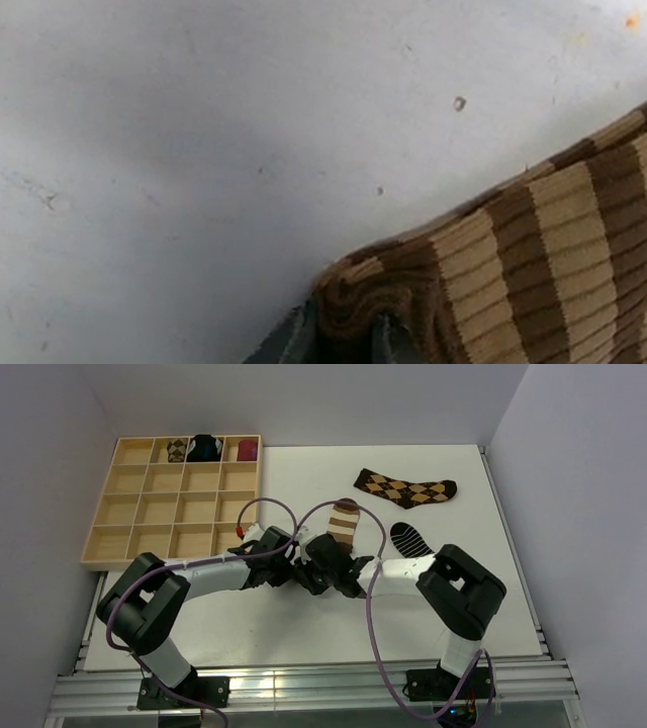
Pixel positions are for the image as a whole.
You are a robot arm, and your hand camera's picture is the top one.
From the end effector fingertips to the striped sock near (628,231) it is 71 millimeters.
